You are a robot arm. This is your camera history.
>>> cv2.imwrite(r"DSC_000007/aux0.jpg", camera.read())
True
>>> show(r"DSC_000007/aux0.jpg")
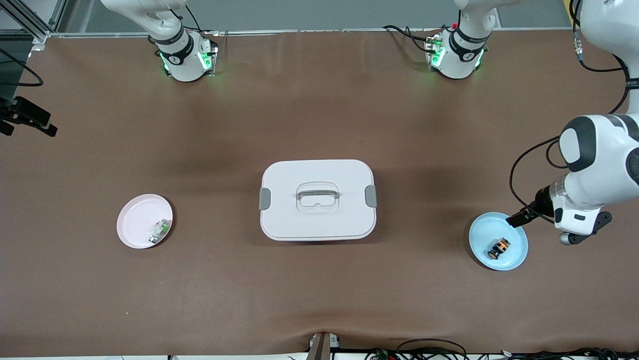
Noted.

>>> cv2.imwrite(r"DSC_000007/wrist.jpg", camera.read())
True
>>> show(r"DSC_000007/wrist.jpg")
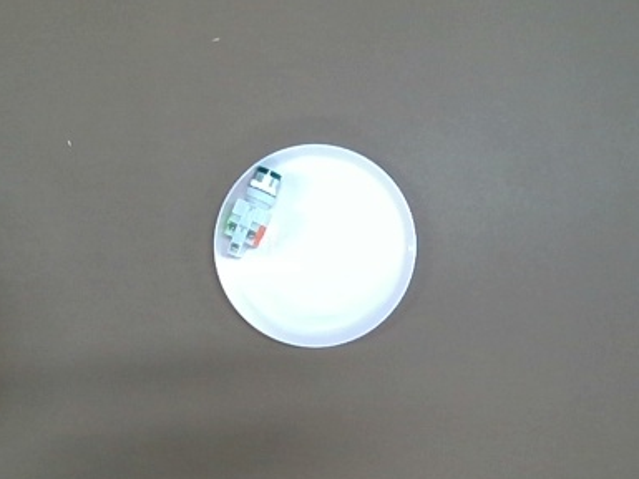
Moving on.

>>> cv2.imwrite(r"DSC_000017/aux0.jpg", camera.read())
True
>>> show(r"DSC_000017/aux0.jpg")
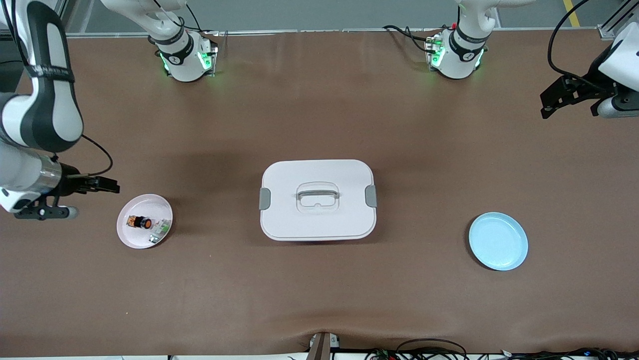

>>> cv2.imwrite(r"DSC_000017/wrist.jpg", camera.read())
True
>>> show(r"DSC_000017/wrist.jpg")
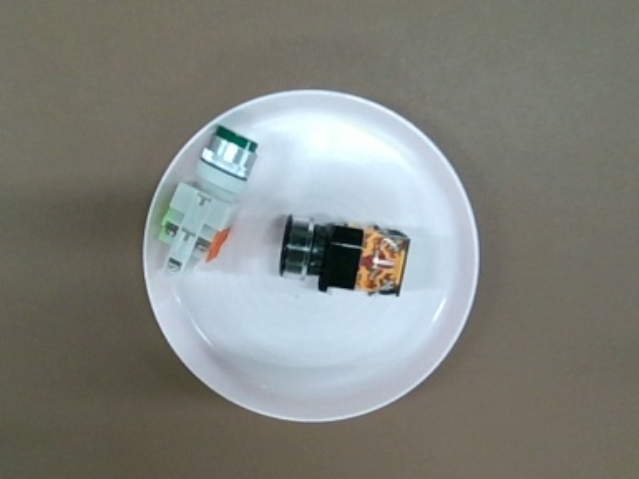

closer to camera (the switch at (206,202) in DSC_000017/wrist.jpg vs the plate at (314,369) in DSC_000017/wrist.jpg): the switch
